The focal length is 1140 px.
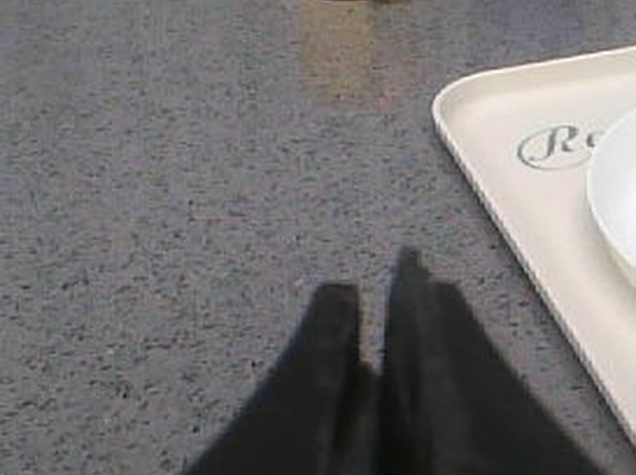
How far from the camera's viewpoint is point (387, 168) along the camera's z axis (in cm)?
46.4

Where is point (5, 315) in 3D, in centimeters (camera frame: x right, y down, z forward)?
(-10.5, 2.6, 40.3)

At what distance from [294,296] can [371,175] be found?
82 mm

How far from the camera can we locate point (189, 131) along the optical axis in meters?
0.505

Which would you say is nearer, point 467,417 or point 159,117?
point 467,417

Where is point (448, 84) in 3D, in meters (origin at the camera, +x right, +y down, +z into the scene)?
(0.061, -0.071, 0.525)

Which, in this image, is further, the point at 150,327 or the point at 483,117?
the point at 483,117

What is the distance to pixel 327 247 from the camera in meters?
0.419

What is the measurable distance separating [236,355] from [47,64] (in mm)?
265

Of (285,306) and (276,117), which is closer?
(285,306)

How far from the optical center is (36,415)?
1.176ft

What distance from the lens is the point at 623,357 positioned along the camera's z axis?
35.4 cm

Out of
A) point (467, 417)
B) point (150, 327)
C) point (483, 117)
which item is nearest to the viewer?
point (467, 417)

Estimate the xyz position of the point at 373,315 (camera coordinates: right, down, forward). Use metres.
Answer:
(0.019, 0.026, 0.388)

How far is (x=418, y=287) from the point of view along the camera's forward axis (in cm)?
11.7

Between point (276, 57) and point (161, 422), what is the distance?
25.9 centimetres

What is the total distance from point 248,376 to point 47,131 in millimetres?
202

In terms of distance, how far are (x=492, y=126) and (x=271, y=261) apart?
0.414 feet

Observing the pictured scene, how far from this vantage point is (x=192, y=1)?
0.640 metres

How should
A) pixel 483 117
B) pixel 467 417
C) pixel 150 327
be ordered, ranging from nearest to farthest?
pixel 467 417 < pixel 150 327 < pixel 483 117

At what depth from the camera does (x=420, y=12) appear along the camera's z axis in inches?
23.60

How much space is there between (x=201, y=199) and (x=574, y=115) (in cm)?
16.3

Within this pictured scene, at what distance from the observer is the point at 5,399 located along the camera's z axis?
0.366 meters
